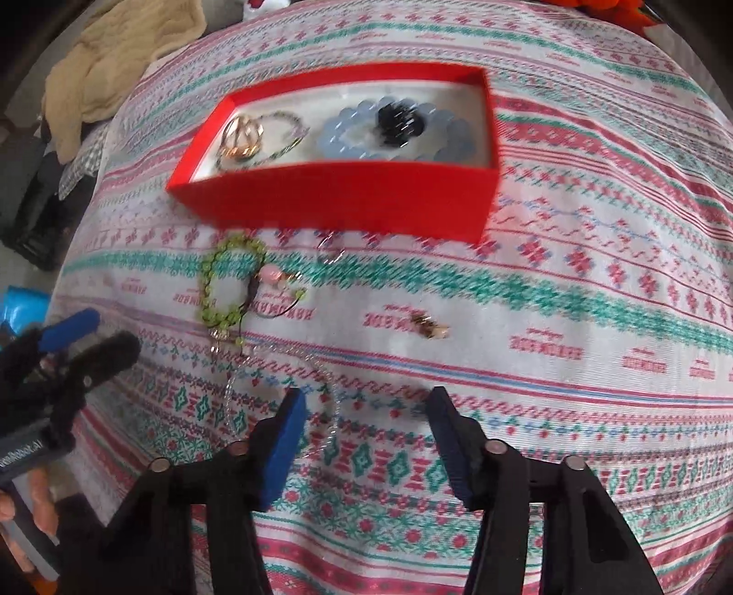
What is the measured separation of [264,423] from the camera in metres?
0.091

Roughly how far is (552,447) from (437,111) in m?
0.178

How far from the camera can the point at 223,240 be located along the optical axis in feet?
0.564

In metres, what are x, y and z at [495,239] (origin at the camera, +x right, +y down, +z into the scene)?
(0.068, -0.044, 0.134)

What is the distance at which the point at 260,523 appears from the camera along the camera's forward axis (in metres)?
0.117

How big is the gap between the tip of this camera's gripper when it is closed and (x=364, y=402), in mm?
3

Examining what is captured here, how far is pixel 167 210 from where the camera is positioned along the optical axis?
185 millimetres

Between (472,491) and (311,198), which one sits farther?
(311,198)

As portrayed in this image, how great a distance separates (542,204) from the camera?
0.429 ft

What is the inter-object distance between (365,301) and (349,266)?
22 mm

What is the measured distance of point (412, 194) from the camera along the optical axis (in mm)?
109

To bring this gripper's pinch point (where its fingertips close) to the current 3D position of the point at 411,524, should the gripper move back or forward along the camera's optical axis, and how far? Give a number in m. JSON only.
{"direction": "back", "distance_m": 0.025}

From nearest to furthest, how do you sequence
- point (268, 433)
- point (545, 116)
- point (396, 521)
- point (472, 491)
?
point (472, 491), point (268, 433), point (396, 521), point (545, 116)

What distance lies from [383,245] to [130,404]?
213mm

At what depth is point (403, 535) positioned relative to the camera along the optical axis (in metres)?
0.103

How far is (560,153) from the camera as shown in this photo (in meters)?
0.130

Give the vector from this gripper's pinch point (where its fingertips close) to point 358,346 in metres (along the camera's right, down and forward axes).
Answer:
(-0.005, -0.025, 0.008)

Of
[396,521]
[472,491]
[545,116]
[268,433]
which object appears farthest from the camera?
[545,116]

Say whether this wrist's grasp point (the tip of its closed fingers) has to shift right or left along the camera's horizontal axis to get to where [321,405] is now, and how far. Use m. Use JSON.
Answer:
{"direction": "left", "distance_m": 0.024}

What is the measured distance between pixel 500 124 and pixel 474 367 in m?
0.168

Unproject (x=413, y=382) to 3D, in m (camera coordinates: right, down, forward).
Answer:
(0.021, 0.028, 0.127)

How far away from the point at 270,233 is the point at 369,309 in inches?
3.30

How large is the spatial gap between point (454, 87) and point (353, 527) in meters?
0.238

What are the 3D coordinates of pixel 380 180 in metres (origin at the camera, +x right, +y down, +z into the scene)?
(0.005, -0.057, 0.104)

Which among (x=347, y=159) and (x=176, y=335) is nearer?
(x=347, y=159)

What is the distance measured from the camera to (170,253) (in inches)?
6.95

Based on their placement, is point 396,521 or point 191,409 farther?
point 191,409
